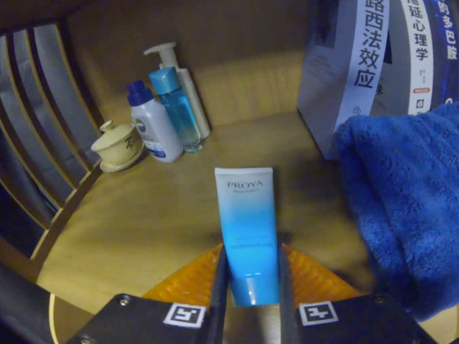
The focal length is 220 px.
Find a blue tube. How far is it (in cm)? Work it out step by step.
Location: (246, 224)
Endpoints: (223, 237), (275, 234)
Size in the image = √((275 - 223)² + (237 - 234)²) = 52 px
Physical size ≈ 3.1 cm
Distance from the camera = focal length × physical size / size in the image = 220 × 3.1 / 52 = 13.1 cm
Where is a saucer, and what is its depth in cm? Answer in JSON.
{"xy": [119, 167], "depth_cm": 30.1}
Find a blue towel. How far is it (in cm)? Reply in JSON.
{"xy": [439, 211], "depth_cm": 8.3}
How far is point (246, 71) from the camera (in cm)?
31.5
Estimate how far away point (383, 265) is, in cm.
9.6
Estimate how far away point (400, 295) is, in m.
0.076
